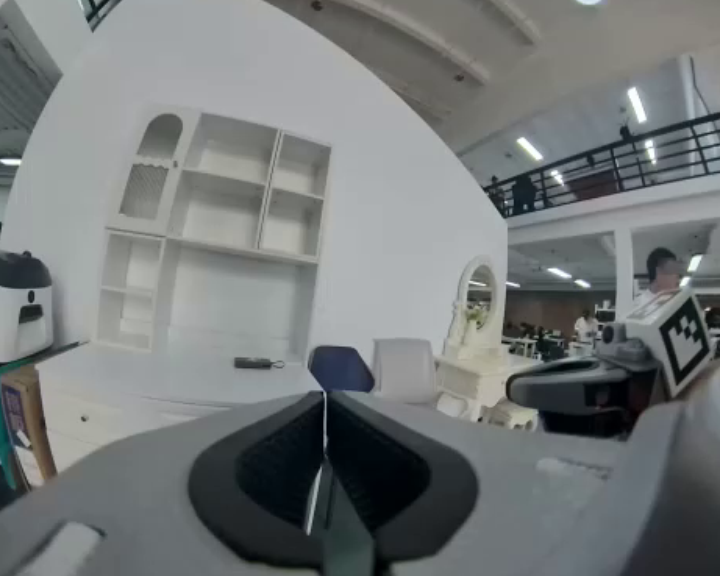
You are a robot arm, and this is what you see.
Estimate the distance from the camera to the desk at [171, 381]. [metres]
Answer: 0.60 m
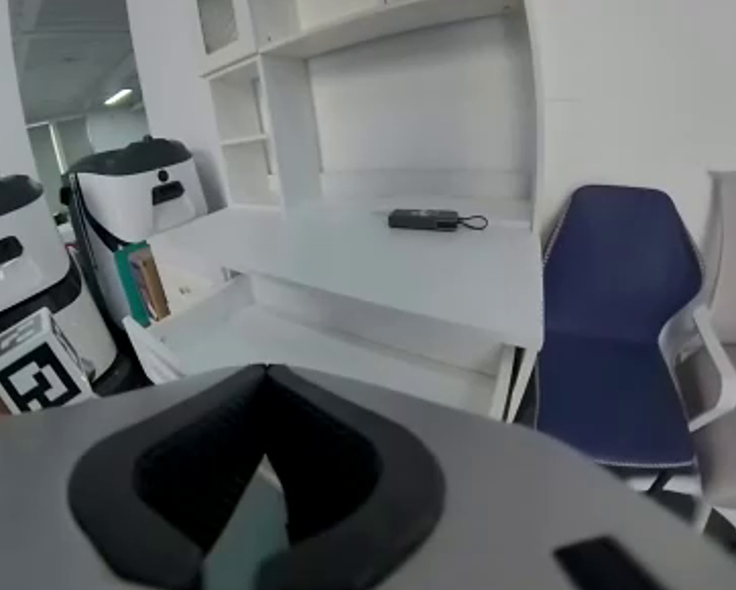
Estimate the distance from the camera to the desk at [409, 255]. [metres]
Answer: 0.62 m
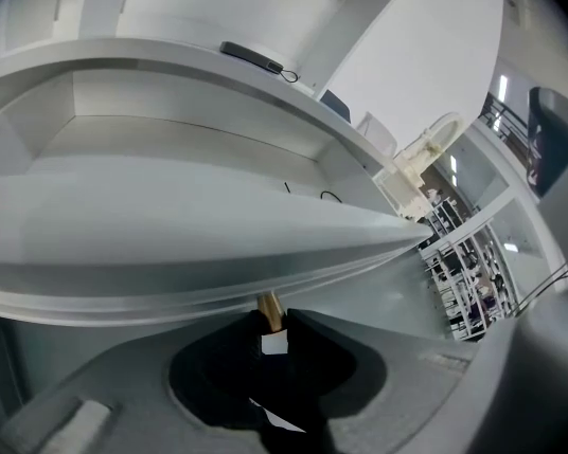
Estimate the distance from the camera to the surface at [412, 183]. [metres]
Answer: 1.03 m
